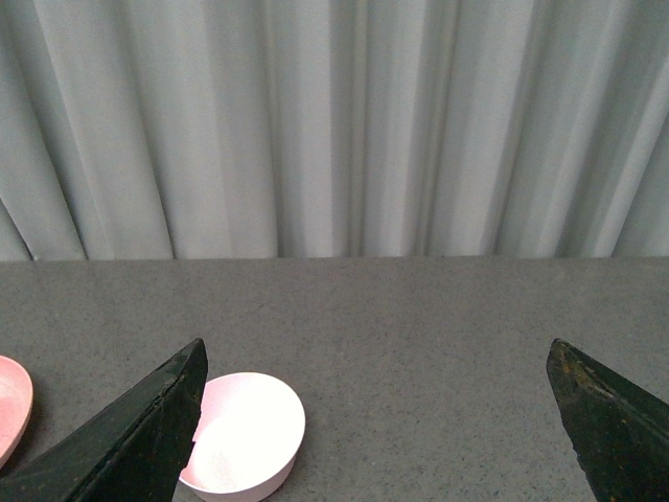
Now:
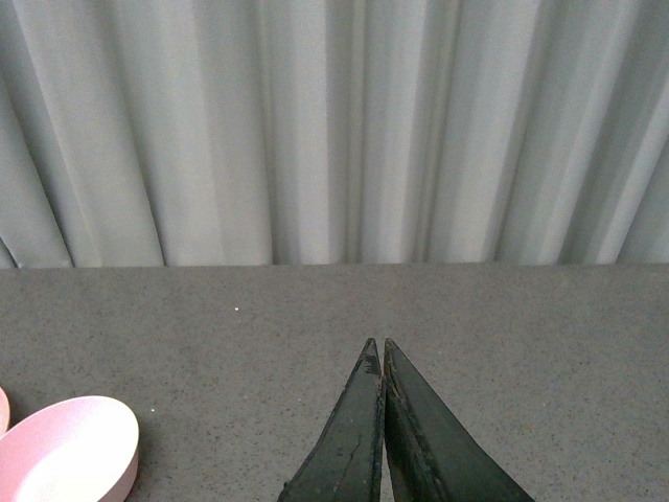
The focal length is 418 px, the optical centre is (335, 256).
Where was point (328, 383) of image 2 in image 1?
[332, 366]
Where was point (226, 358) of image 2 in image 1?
[234, 343]
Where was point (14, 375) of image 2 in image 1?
[34, 359]
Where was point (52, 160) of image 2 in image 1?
[68, 156]
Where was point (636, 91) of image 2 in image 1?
[628, 89]
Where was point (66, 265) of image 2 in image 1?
[80, 257]
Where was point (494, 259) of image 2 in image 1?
[493, 253]
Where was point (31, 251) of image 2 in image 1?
[47, 244]
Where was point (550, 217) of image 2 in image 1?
[546, 211]
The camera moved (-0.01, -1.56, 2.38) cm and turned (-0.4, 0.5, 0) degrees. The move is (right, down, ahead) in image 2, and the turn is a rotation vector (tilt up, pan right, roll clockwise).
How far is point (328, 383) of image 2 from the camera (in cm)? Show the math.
In image 1: (332, 366)
Lens distortion: small
With the camera's turn undone = (332, 366) rotated by (0.4, -0.5, 0) degrees = (328, 363)
Disparity in y = 363 - 383 = -20 px
Pixels from centre = 363 - 256 = 107 px
Depth = (focal length * move down - pixels from centre * move ahead) / disparity = (418 * (-1.56) - 107 * 2.38) / (-20) = (-652.08 - 254.66) / (-20) = -906.74 / (-20) = 45.3 cm
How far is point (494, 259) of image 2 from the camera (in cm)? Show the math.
In image 1: (493, 253)
Lens distortion: small
With the camera's turn undone = (493, 253) rotated by (0.4, -0.5, 0) degrees = (489, 250)
Disparity in y = 250 - 259 = -9 px, too small to triangulate
Depth by eye: about 76.4 cm
